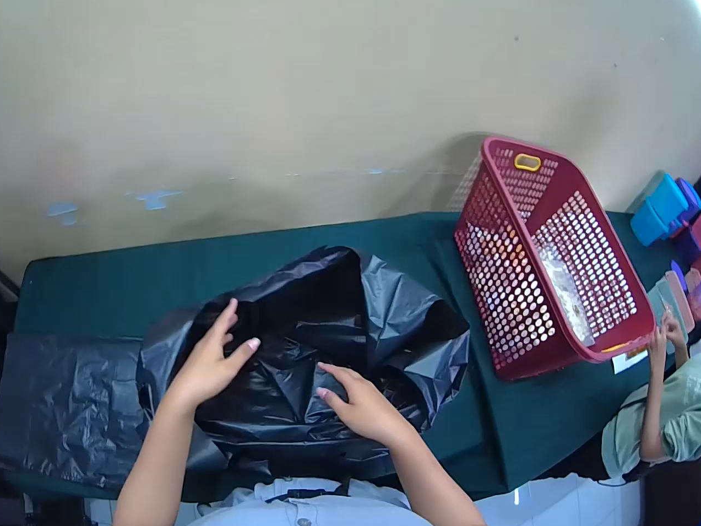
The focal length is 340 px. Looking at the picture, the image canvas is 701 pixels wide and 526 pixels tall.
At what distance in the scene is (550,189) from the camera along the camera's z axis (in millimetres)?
922

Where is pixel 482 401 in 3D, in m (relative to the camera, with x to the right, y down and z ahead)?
(0.335, 0.329, 0.736)

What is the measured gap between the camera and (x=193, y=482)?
1.694ft

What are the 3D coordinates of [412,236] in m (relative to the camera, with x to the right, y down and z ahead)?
(0.176, -0.075, 0.943)

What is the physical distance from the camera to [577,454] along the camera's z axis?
2.533ft

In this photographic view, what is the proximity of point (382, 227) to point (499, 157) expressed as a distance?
387mm

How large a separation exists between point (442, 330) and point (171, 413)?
437 mm

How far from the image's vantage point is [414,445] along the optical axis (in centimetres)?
38.9

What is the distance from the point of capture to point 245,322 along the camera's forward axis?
25.87 inches

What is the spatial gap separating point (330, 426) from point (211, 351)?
258 mm

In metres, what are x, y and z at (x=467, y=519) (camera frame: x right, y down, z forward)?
(0.185, 0.351, 0.353)

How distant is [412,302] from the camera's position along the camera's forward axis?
1.854ft

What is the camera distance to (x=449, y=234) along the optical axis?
3.130 ft

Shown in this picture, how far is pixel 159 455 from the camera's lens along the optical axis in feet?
0.963

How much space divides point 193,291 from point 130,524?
577mm

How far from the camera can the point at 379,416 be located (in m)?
0.414

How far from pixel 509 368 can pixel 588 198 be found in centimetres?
55.7
